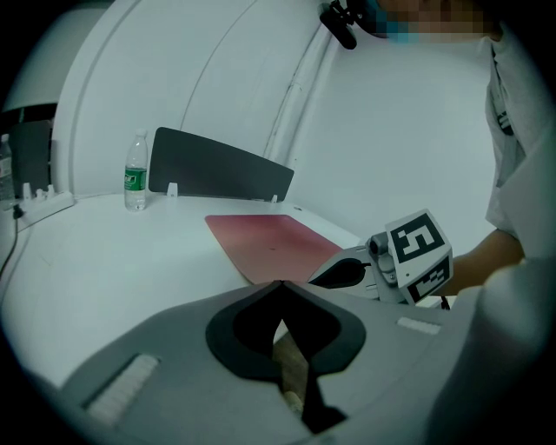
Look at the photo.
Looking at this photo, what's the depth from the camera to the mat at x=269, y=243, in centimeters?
38.8 cm

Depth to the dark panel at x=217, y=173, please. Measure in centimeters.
53.7 cm

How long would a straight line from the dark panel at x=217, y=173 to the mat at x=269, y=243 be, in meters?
0.403 m

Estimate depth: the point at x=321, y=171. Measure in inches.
38.6 in

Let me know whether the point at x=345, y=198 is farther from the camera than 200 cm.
No

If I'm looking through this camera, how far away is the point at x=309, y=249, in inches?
17.1 in

